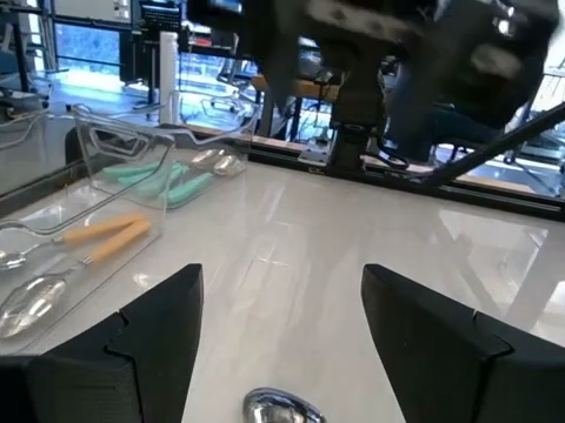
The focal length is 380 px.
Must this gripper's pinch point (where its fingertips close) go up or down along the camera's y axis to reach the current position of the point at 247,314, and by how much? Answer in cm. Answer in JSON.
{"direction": "down", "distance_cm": 7.0}

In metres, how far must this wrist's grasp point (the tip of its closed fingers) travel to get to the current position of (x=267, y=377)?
0.19

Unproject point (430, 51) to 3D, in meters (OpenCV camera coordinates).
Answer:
(0.071, -0.078, 0.191)

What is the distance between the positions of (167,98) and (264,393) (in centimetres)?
360.5

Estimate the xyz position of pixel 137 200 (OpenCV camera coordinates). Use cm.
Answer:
(-17.9, -1.4, 45.4)

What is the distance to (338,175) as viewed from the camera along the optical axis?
67.5cm

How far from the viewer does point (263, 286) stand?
37.0 centimetres

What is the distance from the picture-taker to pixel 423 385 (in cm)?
7.9

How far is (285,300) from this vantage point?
355 millimetres

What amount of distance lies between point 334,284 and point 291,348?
0.337 ft

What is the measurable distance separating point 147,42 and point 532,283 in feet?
13.09

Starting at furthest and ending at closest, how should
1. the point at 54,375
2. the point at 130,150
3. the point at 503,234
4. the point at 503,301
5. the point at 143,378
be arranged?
the point at 503,234 → the point at 130,150 → the point at 503,301 → the point at 143,378 → the point at 54,375

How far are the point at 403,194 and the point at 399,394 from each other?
0.59 meters

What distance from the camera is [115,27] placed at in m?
3.78

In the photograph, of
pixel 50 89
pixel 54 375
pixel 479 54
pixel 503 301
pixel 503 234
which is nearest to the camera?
pixel 54 375

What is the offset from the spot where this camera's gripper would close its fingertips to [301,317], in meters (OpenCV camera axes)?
(0.016, 0.074, 0.227)

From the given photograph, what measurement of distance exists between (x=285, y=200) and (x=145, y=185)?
199 millimetres

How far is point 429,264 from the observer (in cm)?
45.4

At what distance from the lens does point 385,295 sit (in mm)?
93

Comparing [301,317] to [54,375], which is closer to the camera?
[54,375]

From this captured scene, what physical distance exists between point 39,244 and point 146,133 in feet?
0.56

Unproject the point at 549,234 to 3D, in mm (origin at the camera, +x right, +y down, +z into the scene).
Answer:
(386, 34, 586)

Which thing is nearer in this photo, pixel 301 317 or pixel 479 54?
pixel 479 54

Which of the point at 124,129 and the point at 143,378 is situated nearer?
the point at 143,378

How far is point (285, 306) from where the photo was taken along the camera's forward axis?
13.70 inches

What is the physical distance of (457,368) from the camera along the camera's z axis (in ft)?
0.22

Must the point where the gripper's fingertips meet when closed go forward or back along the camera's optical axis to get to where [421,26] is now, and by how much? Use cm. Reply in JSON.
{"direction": "forward", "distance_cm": 8.2}
